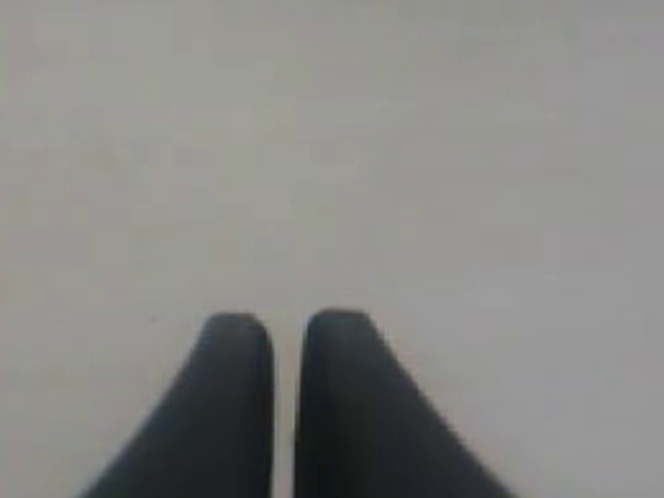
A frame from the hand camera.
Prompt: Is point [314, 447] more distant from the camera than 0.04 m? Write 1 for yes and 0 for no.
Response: 1

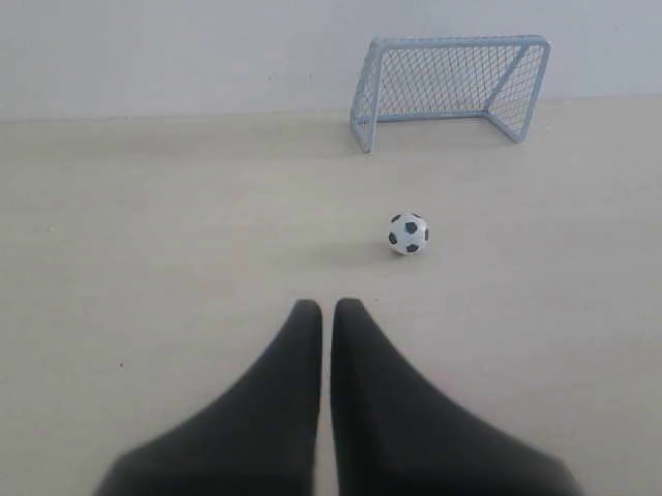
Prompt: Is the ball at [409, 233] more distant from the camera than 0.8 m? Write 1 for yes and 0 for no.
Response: 0

